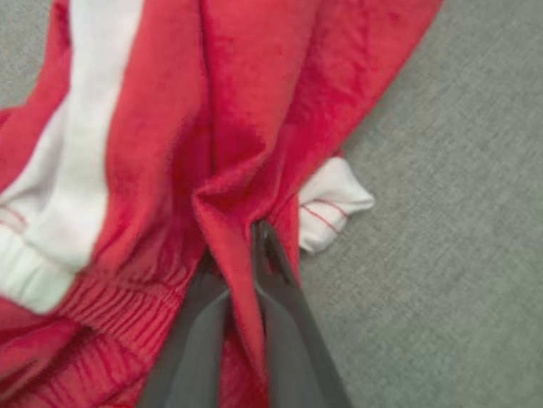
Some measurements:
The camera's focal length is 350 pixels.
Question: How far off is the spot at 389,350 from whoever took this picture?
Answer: 10.1 cm

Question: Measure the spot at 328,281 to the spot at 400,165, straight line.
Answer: 4.5 cm

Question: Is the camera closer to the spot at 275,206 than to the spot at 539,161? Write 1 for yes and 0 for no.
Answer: 1

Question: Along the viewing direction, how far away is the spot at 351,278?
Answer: 10.6 cm

